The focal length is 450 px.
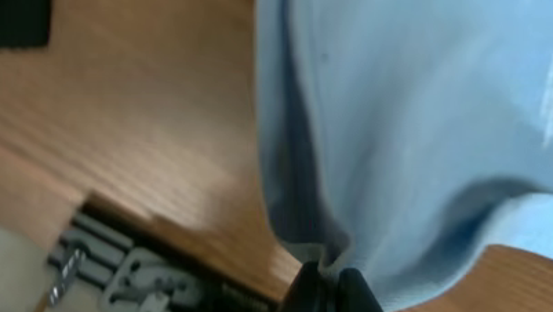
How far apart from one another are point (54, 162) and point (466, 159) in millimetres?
323

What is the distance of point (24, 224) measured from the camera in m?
0.395

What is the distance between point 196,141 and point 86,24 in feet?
0.380

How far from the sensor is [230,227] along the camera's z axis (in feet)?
1.281

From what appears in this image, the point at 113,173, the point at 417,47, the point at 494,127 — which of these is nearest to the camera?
the point at 417,47

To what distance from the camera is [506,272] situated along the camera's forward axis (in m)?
0.398

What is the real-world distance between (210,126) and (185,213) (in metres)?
0.079

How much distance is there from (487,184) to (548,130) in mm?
68

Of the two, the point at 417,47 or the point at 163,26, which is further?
the point at 163,26

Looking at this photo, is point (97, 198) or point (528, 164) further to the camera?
point (97, 198)

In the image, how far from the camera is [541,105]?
33.4 centimetres

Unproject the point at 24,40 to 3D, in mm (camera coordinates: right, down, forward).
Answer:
(-177, -83, 337)

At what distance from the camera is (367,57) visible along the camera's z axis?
31.2 cm

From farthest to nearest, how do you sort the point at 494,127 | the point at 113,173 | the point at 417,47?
the point at 113,173
the point at 494,127
the point at 417,47

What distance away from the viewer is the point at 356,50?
0.310m

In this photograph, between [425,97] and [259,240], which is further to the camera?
[259,240]

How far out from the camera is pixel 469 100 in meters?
0.329

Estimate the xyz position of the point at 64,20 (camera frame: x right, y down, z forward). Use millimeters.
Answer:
(-151, -98, 337)

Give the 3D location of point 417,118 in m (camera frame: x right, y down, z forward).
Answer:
(0.105, -0.028, 0.324)

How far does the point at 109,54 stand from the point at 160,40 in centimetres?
3.9

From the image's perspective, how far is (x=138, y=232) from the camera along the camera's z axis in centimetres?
37.2

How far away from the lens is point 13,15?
0.329 meters

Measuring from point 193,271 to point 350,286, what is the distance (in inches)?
12.39
